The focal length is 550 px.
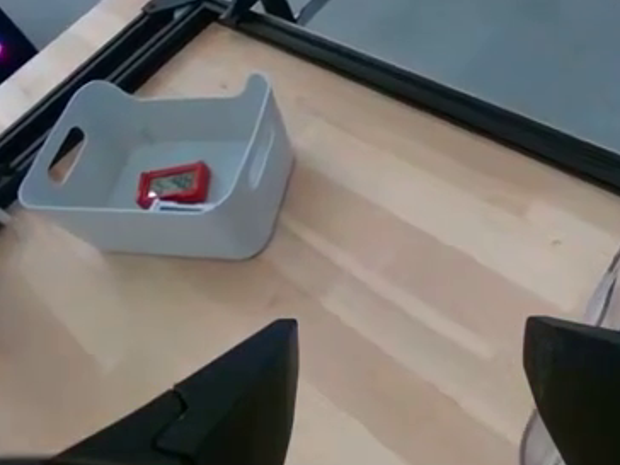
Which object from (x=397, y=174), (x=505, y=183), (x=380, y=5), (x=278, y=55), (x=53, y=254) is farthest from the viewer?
(x=380, y=5)

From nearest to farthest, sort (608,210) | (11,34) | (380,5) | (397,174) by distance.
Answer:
(608,210), (397,174), (380,5), (11,34)

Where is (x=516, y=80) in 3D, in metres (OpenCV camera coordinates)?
(0.606, -0.442, 1.574)

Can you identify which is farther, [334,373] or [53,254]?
[53,254]

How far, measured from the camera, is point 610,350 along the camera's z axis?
77mm

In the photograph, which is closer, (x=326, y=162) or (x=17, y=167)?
(x=326, y=162)

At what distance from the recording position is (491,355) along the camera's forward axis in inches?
14.03

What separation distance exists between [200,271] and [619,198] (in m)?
0.332

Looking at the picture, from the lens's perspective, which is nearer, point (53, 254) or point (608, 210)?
point (608, 210)

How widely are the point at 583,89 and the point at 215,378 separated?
1.658 m

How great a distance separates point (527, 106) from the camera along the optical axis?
59.31 inches

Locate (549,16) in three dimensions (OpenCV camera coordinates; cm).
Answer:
(74.7, -67.3, 167.2)

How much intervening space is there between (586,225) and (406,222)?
0.133 m

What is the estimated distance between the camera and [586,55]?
5.063ft

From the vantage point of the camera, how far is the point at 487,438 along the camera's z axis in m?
0.330

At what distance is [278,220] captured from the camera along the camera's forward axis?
0.473m

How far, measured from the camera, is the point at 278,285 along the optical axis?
44.0 cm

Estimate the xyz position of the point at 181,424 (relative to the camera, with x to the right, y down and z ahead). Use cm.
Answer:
(-1.5, 2.2, 6.5)

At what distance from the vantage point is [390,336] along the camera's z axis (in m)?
0.387

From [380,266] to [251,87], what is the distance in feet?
0.604

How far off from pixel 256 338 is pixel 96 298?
0.432 m

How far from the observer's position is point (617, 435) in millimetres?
70

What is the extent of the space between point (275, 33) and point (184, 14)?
12.2cm
